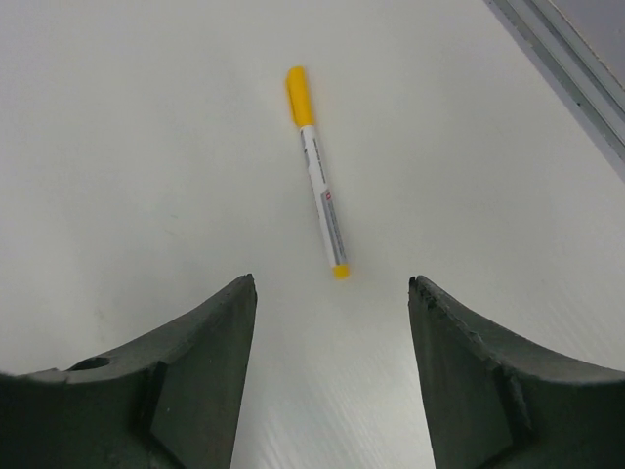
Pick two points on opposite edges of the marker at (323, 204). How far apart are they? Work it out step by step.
True size ≈ 14.2 cm
Opposite edges: (292, 68), (340, 279)
Size in the image = √((340 - 292)² + (279 - 68)²) = 216 px
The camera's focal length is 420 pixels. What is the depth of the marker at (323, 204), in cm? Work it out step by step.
Distance = focal length × true size / size in the image = 420 × 14.2 / 216 = 27.6 cm
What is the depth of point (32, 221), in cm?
28.2
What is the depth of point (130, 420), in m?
0.061
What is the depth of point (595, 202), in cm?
26.3
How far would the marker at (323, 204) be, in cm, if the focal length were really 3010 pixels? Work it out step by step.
Distance = focal length × true size / size in the image = 3010 × 14.2 / 216 = 197.9 cm
